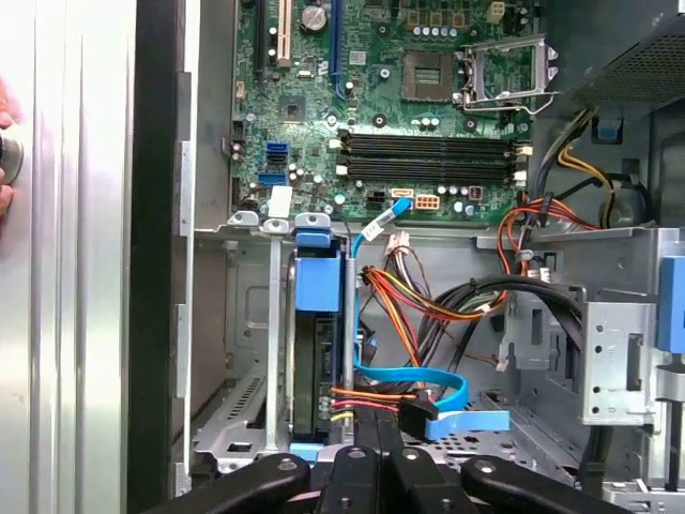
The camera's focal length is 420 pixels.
does the point at x=563, y=474 exceed 90 millimeters in distance from the camera
(A) Yes
(B) No
(A)
What's the distance from my viewpoint to the point at x=21, y=329?
(A) 1321 millimeters
(B) 565 millimeters
(C) 369 millimeters
(D) 864 millimeters
(C)
For this image, determine the depth of the point at x=276, y=238.
(A) 103 millimeters
(B) 213 millimeters
(C) 442 millimeters
(B)
Tell me the distance from the camera to the point at x=366, y=269.
(A) 610 millimeters
(B) 337 millimeters
(C) 186 millimeters
(D) 103 millimeters
(B)
At what distance from the camera does the point at x=563, y=168 appear?
(A) 762 millimeters
(B) 3360 millimeters
(C) 1600 millimeters
(D) 363 millimeters
(D)
What distance is the point at x=519, y=391 from the camera at?
(A) 361 millimeters
(B) 165 millimeters
(C) 791 millimeters
(D) 1730 millimeters
(A)
How far does the point at x=477, y=236 sit from the point at x=563, y=168?
(A) 95 millimeters
(B) 50 millimeters
(A)
